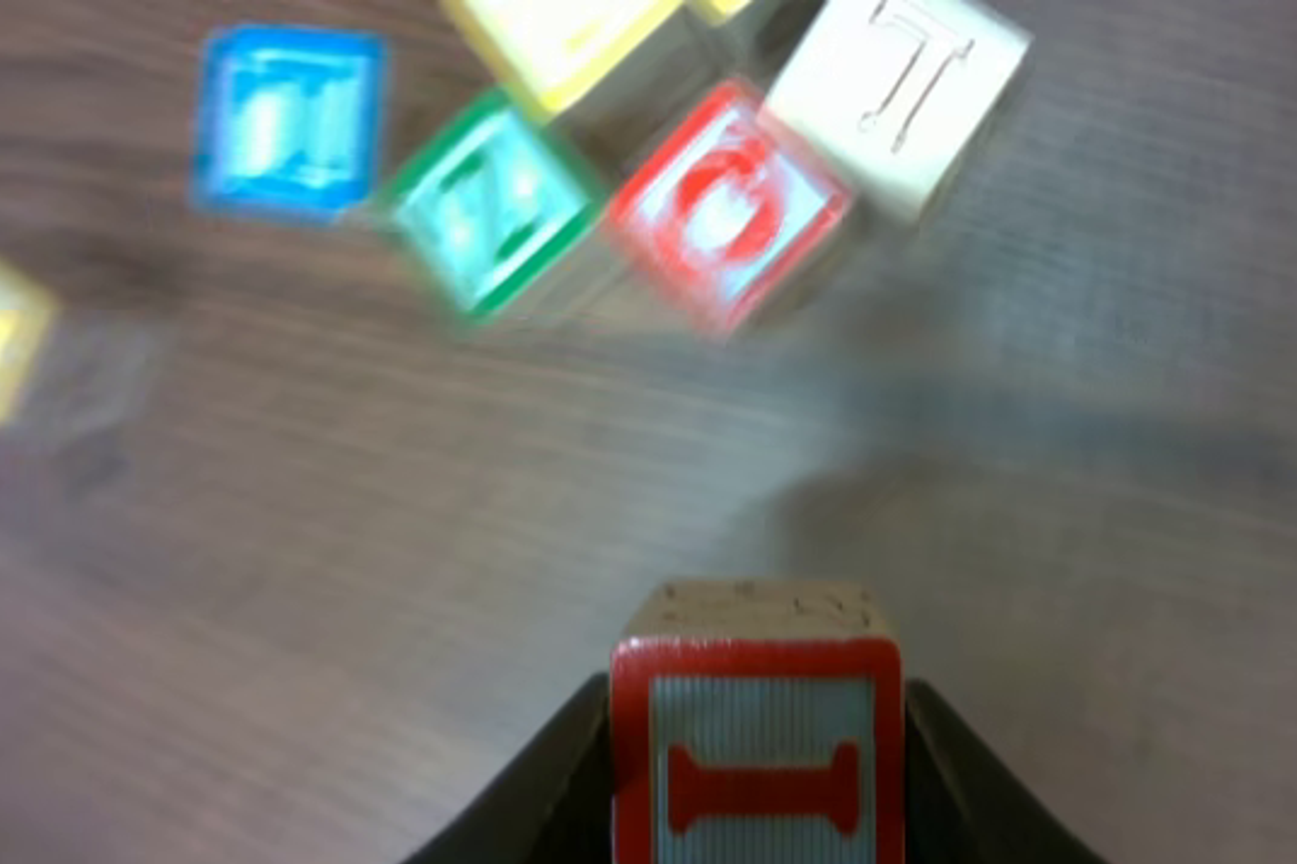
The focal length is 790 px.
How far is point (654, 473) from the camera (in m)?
0.16
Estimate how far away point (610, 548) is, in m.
0.16
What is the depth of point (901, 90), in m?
0.12
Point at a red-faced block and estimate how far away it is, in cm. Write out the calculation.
Position in the image: (756, 690)
Edge pixels: (610, 726), (901, 726)
Apparent span = 901 - 610 = 291 px
True span ≈ 3.0 cm
Distance from the camera = focal length · true span / apparent span = 790 · 3.0 / 291 = 8.1 cm
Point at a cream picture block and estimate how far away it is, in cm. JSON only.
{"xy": [901, 68], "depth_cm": 11.7}
